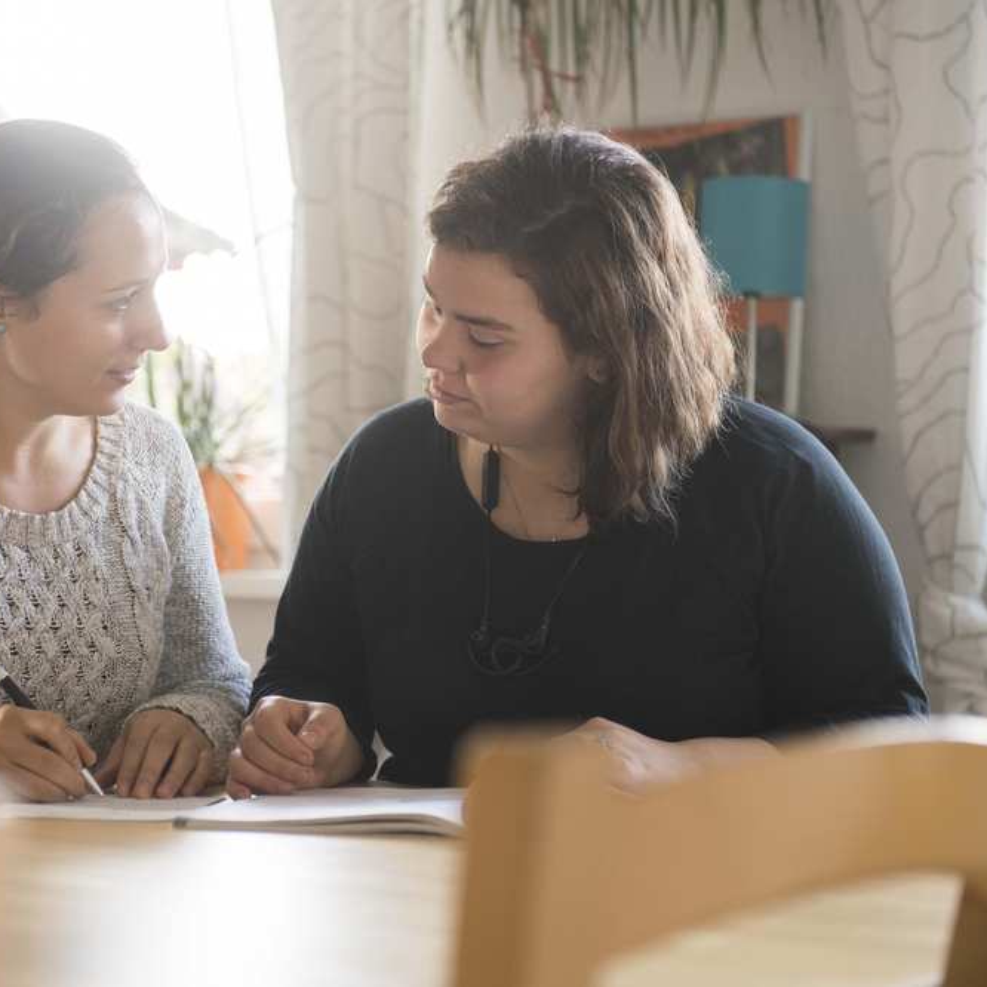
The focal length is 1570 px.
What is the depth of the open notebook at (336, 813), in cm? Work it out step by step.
Edge pixels: (179, 814), (461, 821)
Real size ≈ 21.8 cm
Size in the image = sqrt((461 - 179)^2 + (821 - 814)^2) = 282 px
Depth = focal length * real size / size in the image = 1570 * 21.8 / 282 = 121.4 cm
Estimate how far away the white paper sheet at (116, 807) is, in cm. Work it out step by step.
Edge pixels: (10, 807), (208, 807)
Real size ≈ 16.1 cm
Size in the image = 208 - 10 = 198 px
Depth = focal length * real size / size in the image = 1570 * 16.1 / 198 = 127.7 cm
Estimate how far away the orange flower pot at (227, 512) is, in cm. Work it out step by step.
Edge pixels: (213, 466), (232, 571)
Real size ≈ 24.3 cm
Size in the image = sqrt((232 - 213)^2 + (571 - 466)^2) = 107 px
Depth = focal length * real size / size in the image = 1570 * 24.3 / 107 = 356.6 cm
